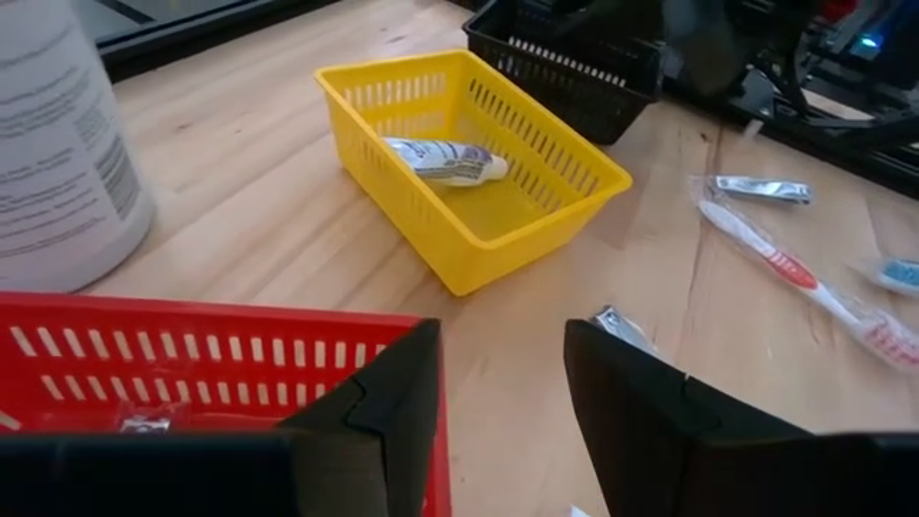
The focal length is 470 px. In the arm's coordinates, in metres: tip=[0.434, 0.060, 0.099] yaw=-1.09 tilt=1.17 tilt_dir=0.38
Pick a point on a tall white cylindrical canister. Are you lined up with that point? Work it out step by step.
Tall white cylindrical canister: pixel (59, 137)
Going straight down, the gripper lands at: (430, 496)
Gap right in the picture ≈ -0.152 m
Gap up in the picture ≈ 0.081 m
Picture right, in the arm's axes = (cos(yaw), sin(yaw)) = (cos(-1.09), sin(-1.09)) = (0.462, -0.887)
Picture up, in the arm's axes = (-sin(yaw), cos(yaw)) = (0.887, 0.462)
Move = gap right * picture right + gap up * picture up = -0.152 * (0.462, -0.887) + 0.081 * (0.887, 0.462) = (0.002, 0.172) m
New position = tip + move = (0.434, 0.060) + (0.002, 0.172) = (0.436, 0.232) m
Distance to move = sqrt(0.002^2 + 0.172^2) = 0.172 m
Lined up (within 0.02 m)? 0.172 >= 0.02, so no
